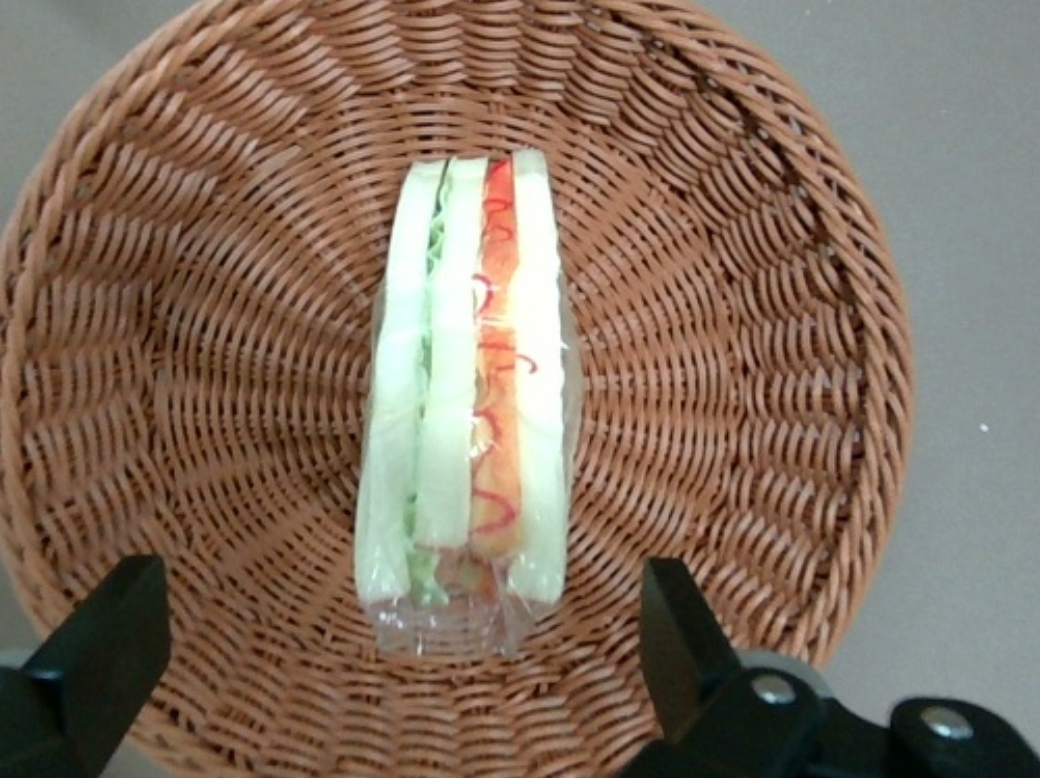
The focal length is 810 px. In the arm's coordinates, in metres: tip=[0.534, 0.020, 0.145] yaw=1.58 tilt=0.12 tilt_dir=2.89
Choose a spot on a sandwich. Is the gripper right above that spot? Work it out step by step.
Sandwich: at (470, 405)
Spot straight below the gripper: (413, 543)
Error right in the picture ≈ 0.014 m
Error up in the picture ≈ 0.027 m
Picture right, in the arm's axes = (cos(yaw), sin(yaw)) = (cos(1.58), sin(1.58)) = (-0.009, 1.000)
Picture up, in the arm's axes = (-sin(yaw), cos(yaw)) = (-1.000, -0.009)
Move = error right · picture right + error up · picture up = 0.014 · (-0.009, 1.000) + 0.027 · (-1.000, -0.009) = (-0.027, 0.014) m
Goal = tip + move = (0.534, 0.020) + (-0.027, 0.014) = (0.507, 0.034) m
Length of the move = √((-0.027)² + 0.014²) = 0.030 m
Lined up (within 0.02 m)? 0.030 ≥ 0.02, so no
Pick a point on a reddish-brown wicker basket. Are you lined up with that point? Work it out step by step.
Reddish-brown wicker basket: at (177, 324)
Spot straight below the gripper: (413, 543)
Error right in the picture ≈ -0.088 m
Error up in the picture ≈ 0.043 m
Picture right, in the arm's axes = (cos(yaw), sin(yaw)) = (cos(1.58), sin(1.58)) = (-0.009, 1.000)
Picture up, in the arm's axes = (-sin(yaw), cos(yaw)) = (-1.000, -0.009)
Move = error right · picture right + error up · picture up = -0.088 · (-0.009, 1.000) + 0.043 · (-1.000, -0.009) = (-0.042, -0.088) m
Goal = tip + move = (0.534, 0.020) + (-0.042, -0.088) = (0.492, -0.068) m
Length of the move = √((-0.042)² + (-0.088)²) = 0.098 m
Lined up (within 0.02 m)? 0.098 ≥ 0.02, so no
